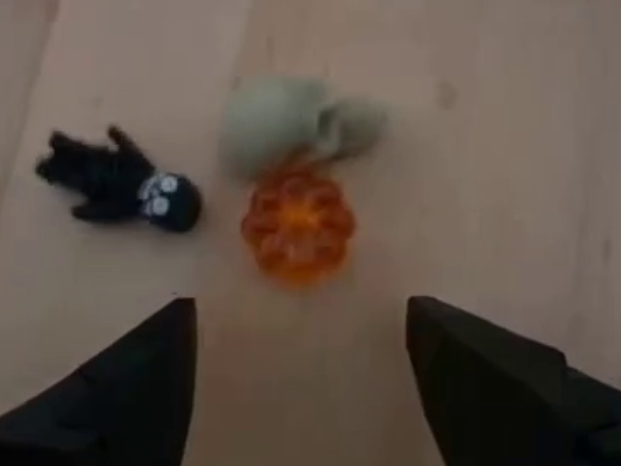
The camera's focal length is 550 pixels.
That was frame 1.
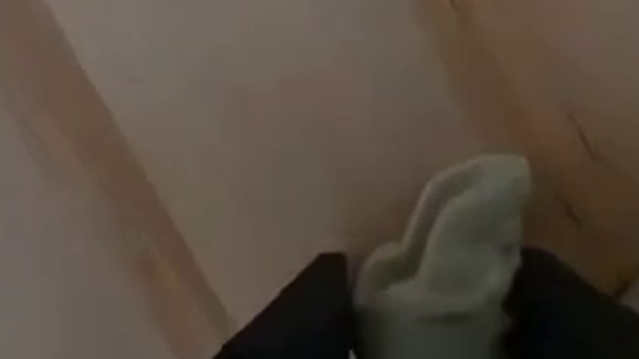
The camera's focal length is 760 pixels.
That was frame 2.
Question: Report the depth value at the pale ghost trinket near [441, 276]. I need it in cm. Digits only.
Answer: 9.6

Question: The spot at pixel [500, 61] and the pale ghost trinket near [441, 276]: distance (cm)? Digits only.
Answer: 3.1

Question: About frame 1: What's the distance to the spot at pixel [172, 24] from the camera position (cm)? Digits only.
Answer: 13.7

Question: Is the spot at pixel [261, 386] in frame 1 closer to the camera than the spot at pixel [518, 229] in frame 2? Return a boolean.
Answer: false

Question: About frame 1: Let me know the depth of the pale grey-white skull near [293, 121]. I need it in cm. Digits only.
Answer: 11.2

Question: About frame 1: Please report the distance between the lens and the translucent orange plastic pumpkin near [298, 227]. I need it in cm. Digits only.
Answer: 11.6

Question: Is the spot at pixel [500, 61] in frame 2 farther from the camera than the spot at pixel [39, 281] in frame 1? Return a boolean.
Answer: false

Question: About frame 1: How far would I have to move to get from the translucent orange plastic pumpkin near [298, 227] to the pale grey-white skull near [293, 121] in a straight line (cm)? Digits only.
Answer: 2.2

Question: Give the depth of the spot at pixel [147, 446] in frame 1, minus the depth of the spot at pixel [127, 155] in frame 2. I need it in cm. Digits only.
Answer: -4.4

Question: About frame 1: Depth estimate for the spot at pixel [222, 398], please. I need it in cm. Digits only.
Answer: 12.1

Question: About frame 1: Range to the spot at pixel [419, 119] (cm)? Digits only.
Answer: 13.7

